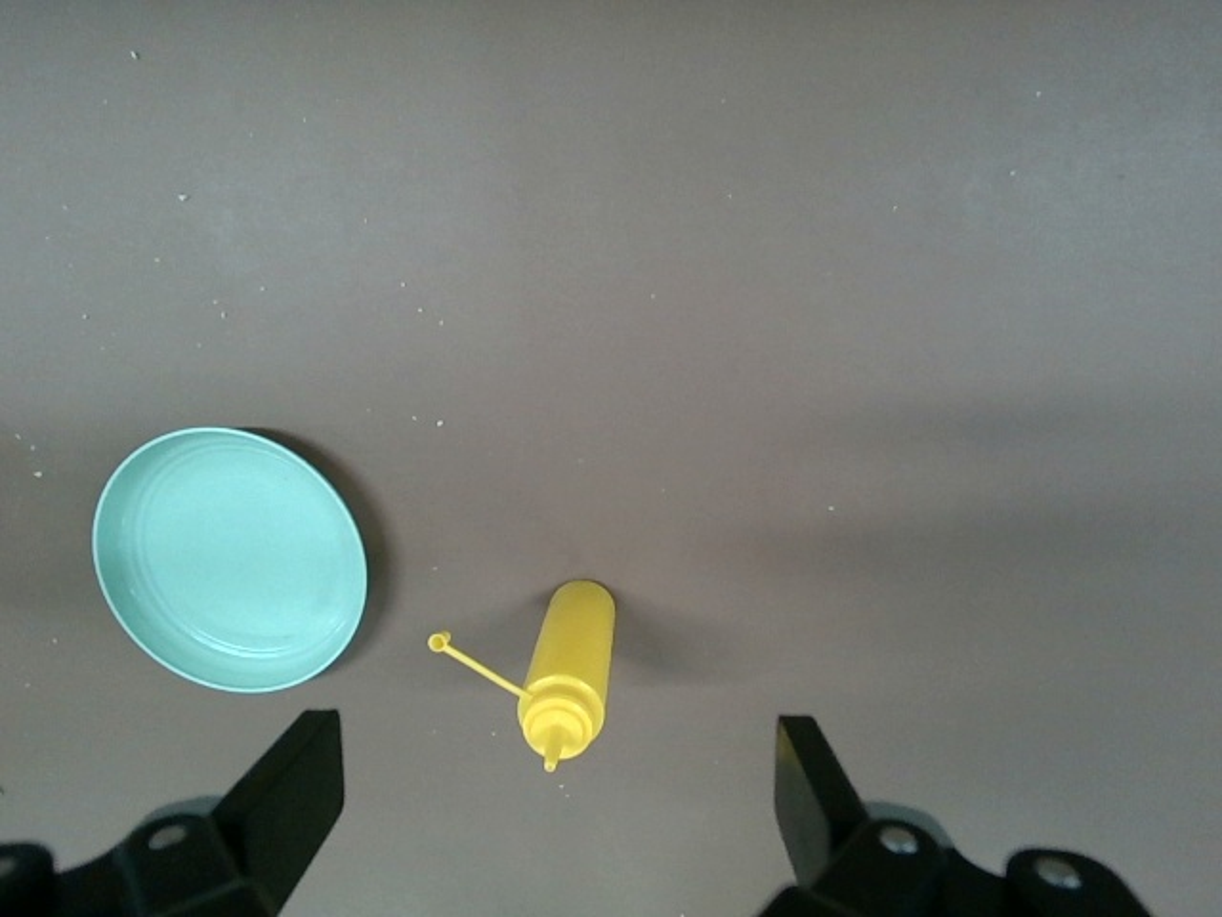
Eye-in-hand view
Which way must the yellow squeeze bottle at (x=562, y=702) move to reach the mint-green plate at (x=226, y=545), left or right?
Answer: left
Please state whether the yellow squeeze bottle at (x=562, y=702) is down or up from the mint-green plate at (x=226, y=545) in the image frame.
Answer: down
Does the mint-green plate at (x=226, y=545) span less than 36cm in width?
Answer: yes
